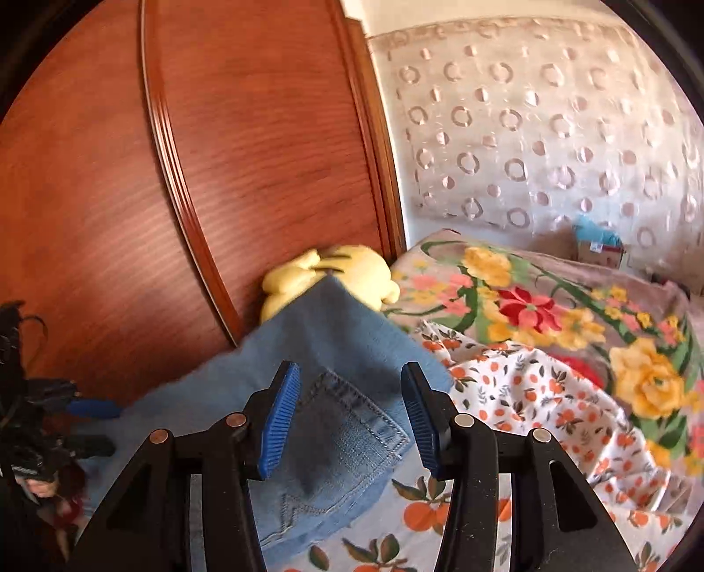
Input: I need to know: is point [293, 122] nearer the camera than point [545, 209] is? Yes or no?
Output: Yes.
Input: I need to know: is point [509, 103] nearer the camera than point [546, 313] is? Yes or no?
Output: No.
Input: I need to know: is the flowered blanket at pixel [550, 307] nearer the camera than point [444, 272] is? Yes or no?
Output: Yes.
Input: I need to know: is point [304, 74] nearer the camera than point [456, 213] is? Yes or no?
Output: Yes.
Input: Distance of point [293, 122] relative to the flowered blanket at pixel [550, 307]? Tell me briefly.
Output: That's roughly 34.6in.
